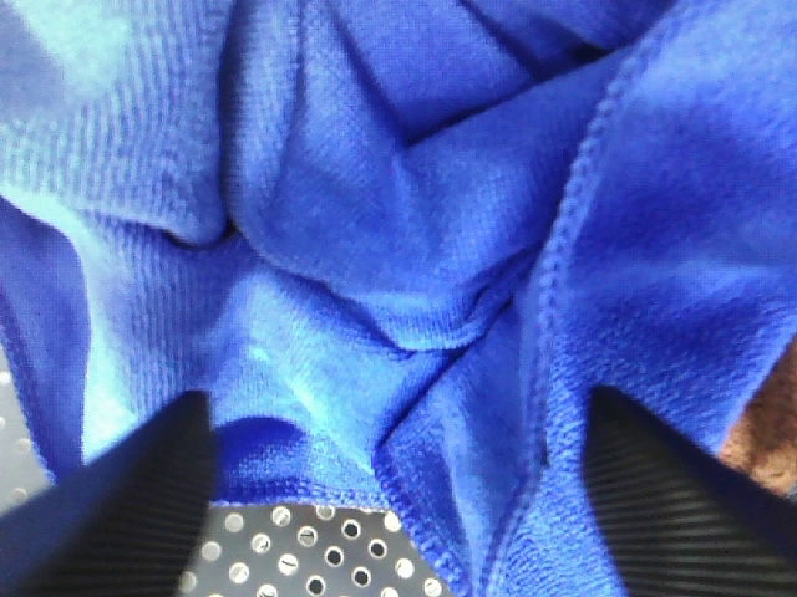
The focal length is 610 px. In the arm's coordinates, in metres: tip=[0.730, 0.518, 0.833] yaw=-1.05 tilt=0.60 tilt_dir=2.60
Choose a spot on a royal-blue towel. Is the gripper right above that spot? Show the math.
Royal-blue towel: pixel (411, 223)
Where the gripper would land: (443, 367)
Error right in the picture ≈ -0.007 m
Error up in the picture ≈ 0.038 m
Picture right, in the arm's axes = (cos(yaw), sin(yaw)) = (cos(-1.05), sin(-1.05)) = (0.498, -0.867)
Picture up, in the arm's axes = (-sin(yaw), cos(yaw)) = (0.867, 0.498)
Move = error right × picture right + error up × picture up = -0.007 × (0.498, -0.867) + 0.038 × (0.867, 0.498) = (0.029, 0.025) m
Target = tip + move = (0.730, 0.518) + (0.029, 0.025) = (0.759, 0.543) m
Length of the move = √(0.029² + 0.025²) = 0.038 m
Lined up (within 0.02 m)? 0.038 ≥ 0.02, so no
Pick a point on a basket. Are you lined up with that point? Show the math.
Basket: pixel (299, 552)
Where the gripper would land: (443, 367)
Error right in the picture ≈ -0.034 m
Error up in the picture ≈ -0.083 m
Picture right, in the arm's axes = (cos(yaw), sin(yaw)) = (cos(-1.05), sin(-1.05)) = (0.498, -0.867)
Picture up, in the arm's axes = (-sin(yaw), cos(yaw)) = (0.867, 0.498)
Move = error right × picture right + error up × picture up = -0.034 × (0.498, -0.867) + (-0.083) × (0.867, 0.498) = (-0.089, -0.012) m
Target = tip + move = (0.730, 0.518) + (-0.089, -0.012) = (0.641, 0.506) m
Length of the move = √((-0.089)² + (-0.012)²) = 0.090 m
Lined up (within 0.02 m)? 0.090 ≥ 0.02, so no
